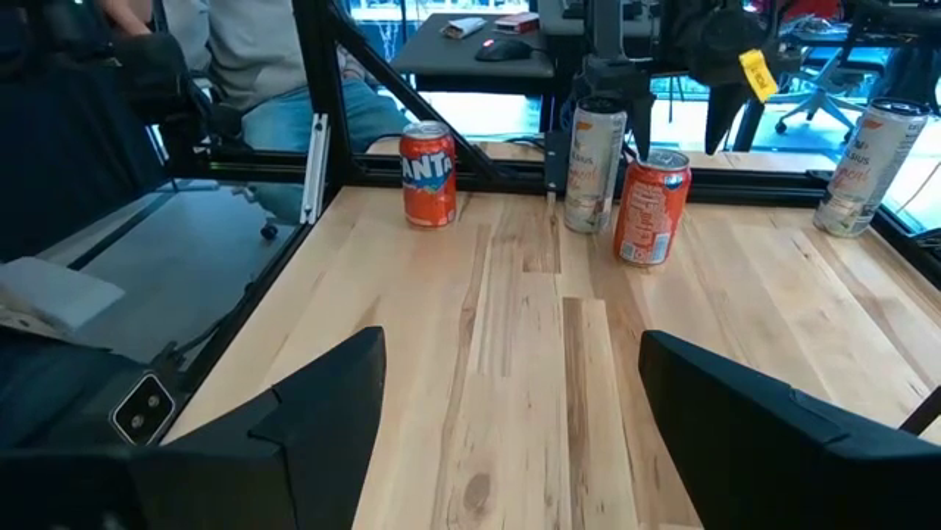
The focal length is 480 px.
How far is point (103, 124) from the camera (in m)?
2.10
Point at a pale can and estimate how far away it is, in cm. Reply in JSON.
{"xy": [893, 119], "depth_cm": 51.5}
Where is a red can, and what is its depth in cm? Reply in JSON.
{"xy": [427, 146], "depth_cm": 54.4}
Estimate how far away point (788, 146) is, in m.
2.85
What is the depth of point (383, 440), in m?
0.37
